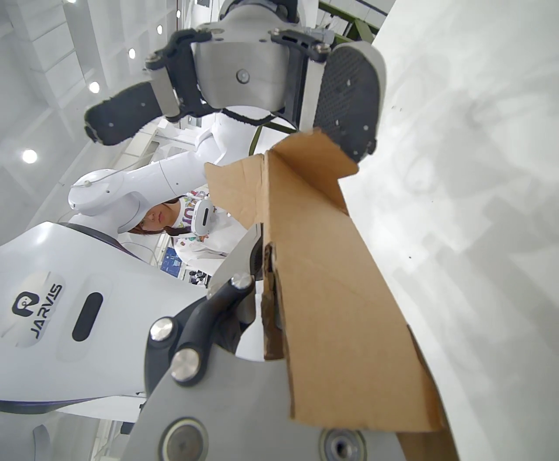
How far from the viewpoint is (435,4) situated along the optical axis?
0.243m

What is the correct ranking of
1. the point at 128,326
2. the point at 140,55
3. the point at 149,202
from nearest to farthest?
1. the point at 128,326
2. the point at 149,202
3. the point at 140,55

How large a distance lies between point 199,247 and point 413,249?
81.6 cm

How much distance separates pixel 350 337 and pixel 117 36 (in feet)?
20.553

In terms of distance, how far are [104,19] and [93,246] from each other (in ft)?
18.788

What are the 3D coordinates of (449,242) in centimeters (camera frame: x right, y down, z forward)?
(17.8, 2.3, 20.0)

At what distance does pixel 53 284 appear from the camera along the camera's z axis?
272 millimetres

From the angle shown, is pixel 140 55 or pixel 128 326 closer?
pixel 128 326

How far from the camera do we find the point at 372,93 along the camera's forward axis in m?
0.081

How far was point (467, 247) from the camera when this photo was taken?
181mm

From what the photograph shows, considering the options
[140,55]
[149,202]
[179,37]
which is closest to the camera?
[179,37]

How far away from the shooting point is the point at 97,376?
11.19 inches

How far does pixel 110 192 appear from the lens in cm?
42.0

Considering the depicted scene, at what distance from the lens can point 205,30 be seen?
0.113 meters

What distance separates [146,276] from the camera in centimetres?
38.1

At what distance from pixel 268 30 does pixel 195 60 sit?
0.156ft

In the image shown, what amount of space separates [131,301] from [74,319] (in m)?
0.077

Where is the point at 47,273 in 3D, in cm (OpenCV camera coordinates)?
(-32.4, 7.9, 27.7)

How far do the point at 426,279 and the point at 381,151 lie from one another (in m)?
0.204

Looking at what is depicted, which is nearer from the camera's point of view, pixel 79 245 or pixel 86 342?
pixel 86 342

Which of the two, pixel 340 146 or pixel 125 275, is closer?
pixel 340 146

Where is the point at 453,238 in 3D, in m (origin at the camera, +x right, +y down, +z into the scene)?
(0.179, 0.019, 0.196)

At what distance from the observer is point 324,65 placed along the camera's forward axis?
95mm
